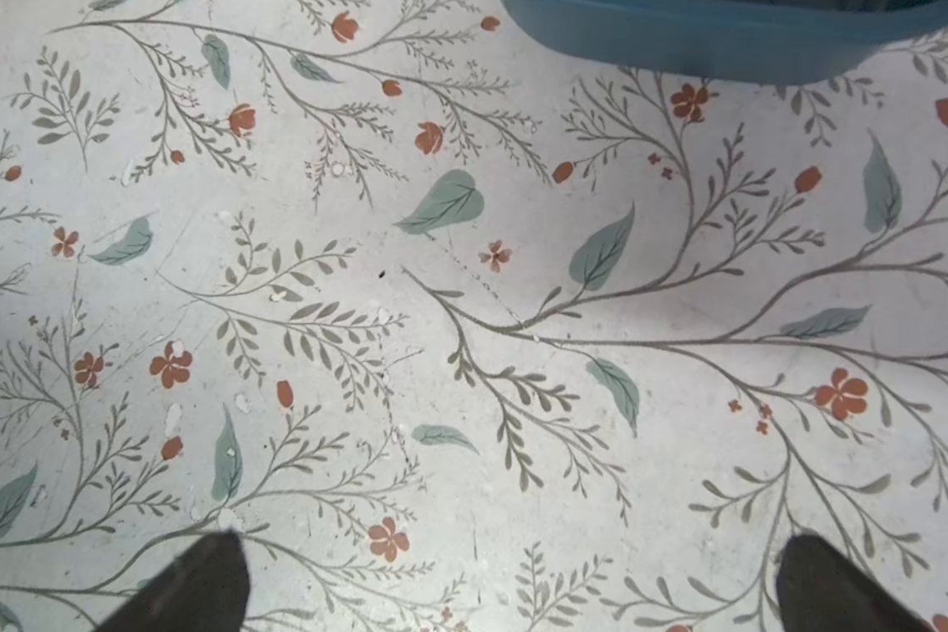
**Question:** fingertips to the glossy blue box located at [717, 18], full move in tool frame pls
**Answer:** Right by 5.0 centimetres / up by 7.3 centimetres / forward by 8.7 centimetres

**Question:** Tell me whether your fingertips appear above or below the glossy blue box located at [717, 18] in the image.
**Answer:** Below

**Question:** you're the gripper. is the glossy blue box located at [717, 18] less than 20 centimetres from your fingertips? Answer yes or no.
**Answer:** Yes

